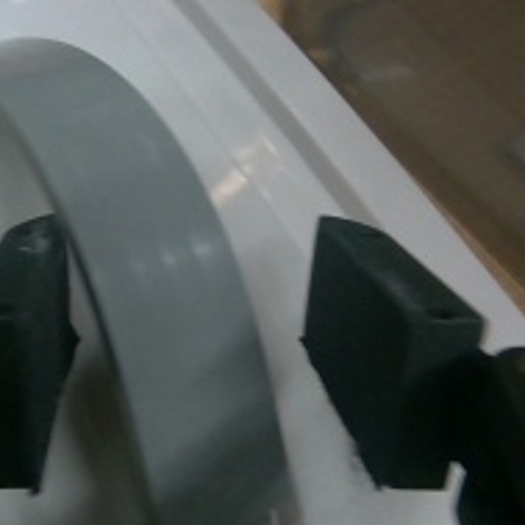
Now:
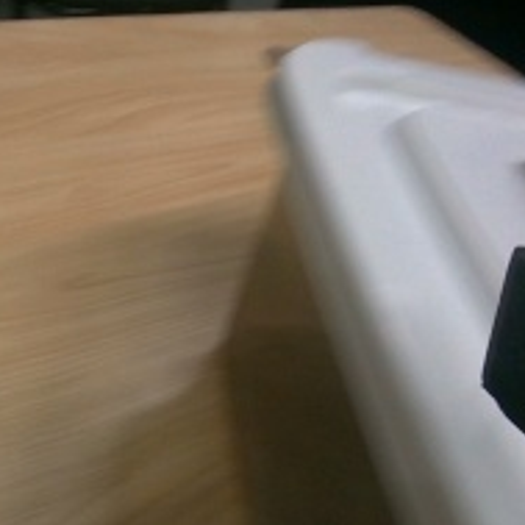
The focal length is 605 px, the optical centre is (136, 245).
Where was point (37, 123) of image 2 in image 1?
out of view
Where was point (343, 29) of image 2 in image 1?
out of view
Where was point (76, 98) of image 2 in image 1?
out of view
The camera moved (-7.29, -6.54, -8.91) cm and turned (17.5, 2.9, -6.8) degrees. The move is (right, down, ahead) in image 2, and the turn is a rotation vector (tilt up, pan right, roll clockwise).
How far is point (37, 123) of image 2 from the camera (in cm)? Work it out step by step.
In image 1: out of view, so can't triangulate
Estimated depth: about 37.0 cm
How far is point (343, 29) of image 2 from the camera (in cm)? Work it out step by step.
In image 1: out of view, so can't triangulate
Estimated depth: about 57.5 cm
